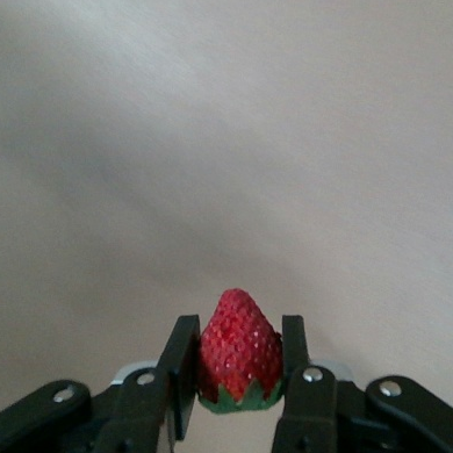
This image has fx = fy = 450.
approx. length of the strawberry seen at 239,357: 3.7 centimetres
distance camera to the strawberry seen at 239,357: 13.3 centimetres
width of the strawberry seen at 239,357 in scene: 2.5 centimetres
